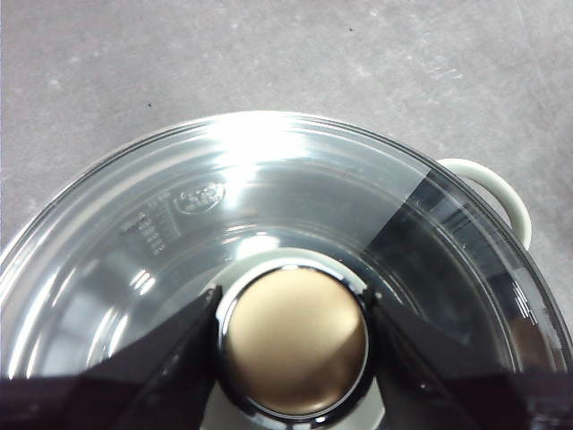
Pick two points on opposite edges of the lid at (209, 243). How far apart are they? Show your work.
Actual size ≈ 21.7 cm
Edge pixels: (9, 246), (515, 239)
Apparent size = √((515 − 9)² + (246 − 239)²) = 506 px
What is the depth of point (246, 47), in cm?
40.4
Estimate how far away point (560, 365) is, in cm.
16.3
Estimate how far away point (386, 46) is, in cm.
42.1
